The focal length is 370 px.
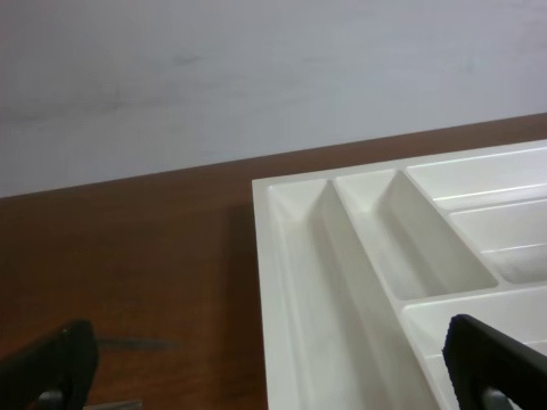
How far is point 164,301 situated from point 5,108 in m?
0.417

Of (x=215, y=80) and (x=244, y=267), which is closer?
(x=244, y=267)

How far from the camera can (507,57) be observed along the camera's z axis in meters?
0.586

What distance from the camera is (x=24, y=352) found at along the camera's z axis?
7.2 cm

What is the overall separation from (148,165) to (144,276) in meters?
0.266

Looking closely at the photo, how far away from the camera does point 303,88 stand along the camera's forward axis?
57.4 cm

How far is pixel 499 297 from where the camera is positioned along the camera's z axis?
0.251 meters

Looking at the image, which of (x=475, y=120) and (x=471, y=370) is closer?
(x=471, y=370)

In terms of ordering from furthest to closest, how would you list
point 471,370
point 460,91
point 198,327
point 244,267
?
point 460,91, point 244,267, point 198,327, point 471,370

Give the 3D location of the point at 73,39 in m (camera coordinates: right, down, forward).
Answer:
(-0.278, -0.230, 0.510)

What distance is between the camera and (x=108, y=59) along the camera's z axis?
0.526m

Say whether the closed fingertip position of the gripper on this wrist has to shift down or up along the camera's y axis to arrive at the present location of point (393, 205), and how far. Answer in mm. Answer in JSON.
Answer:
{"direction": "up", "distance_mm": 33}

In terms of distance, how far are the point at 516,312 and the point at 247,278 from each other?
223 millimetres

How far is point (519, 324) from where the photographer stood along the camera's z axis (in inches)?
10.34

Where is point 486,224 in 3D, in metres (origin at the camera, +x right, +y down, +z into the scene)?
(0.203, 0.019, 0.352)

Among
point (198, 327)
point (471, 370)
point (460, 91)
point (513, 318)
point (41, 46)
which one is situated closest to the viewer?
point (471, 370)

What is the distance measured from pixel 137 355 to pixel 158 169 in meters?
0.365

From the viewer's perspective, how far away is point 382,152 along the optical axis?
57.2 centimetres

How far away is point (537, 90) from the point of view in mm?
615

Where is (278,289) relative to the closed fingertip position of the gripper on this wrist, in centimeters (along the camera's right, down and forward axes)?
(0.5, 2.8, 17.5)

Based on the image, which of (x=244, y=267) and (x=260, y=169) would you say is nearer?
(x=244, y=267)

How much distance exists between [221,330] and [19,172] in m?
0.473

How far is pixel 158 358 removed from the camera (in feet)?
0.970

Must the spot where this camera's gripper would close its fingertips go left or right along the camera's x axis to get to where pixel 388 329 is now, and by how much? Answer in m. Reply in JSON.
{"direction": "right", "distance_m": 0.080}

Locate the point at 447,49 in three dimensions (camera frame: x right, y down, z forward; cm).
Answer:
(27.0, -24.2, 57.1)

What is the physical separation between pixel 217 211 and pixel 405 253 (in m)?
0.234

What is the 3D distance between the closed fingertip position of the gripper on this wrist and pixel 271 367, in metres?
0.135
